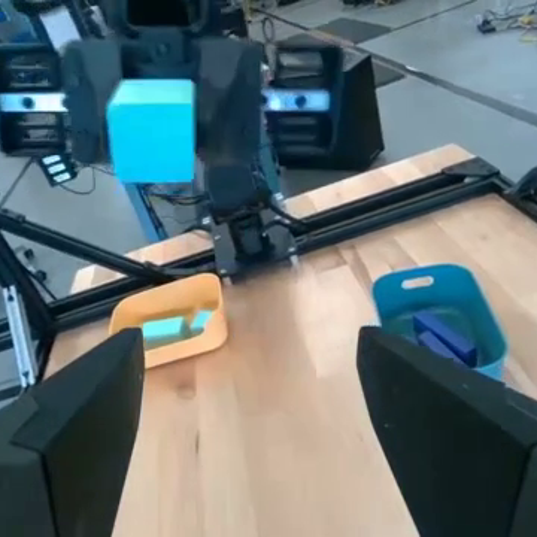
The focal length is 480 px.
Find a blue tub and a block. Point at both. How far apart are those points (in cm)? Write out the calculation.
Blue tub: at (439, 288), depth ≈ 54.3 cm
Block: at (149, 114), depth ≈ 18.1 cm
Difference across the image ≈ 29.0 cm
Depth difference = 54.3 − 18.1 = 36.2 cm
Total distance = √(difference across the image² + depth difference²) = √(29.0² + 36.2²) = 46.4 cm
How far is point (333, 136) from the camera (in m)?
0.277
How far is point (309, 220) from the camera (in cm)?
78.1
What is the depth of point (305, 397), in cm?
52.2
